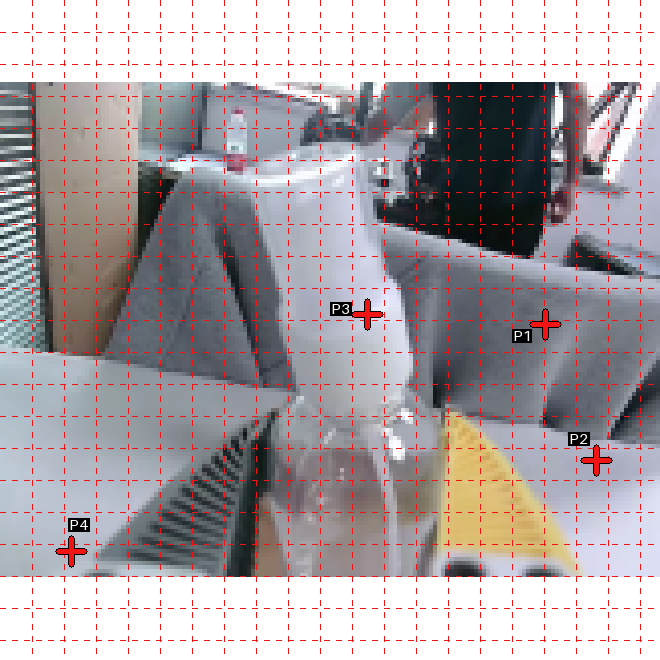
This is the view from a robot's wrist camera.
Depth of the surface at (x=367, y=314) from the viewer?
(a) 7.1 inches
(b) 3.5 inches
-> (b)
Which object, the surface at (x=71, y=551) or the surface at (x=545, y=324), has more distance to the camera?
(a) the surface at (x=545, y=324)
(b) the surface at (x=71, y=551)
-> (a)
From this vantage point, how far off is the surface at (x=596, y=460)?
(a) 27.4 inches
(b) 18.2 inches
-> (b)
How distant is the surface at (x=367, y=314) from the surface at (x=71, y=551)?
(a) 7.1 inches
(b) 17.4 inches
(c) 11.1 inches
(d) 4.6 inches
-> (c)
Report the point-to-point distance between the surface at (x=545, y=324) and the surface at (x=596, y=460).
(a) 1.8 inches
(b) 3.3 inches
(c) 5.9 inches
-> (c)
